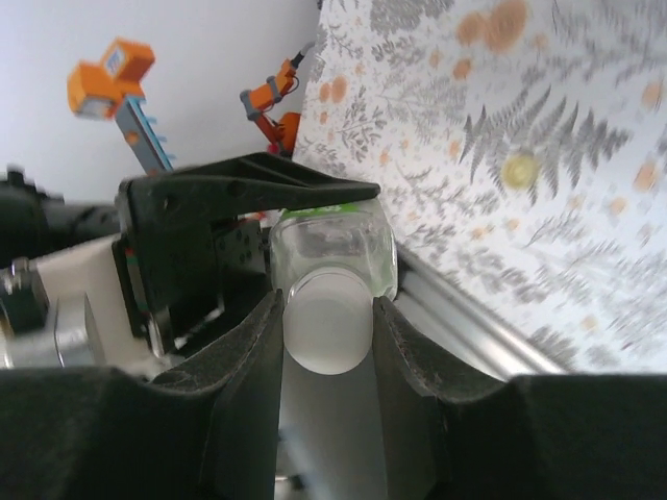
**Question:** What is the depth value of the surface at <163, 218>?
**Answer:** 0.168 m

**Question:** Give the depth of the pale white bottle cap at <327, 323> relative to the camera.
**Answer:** 0.141 m

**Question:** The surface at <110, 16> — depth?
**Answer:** 0.576 m

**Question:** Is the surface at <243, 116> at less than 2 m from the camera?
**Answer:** yes

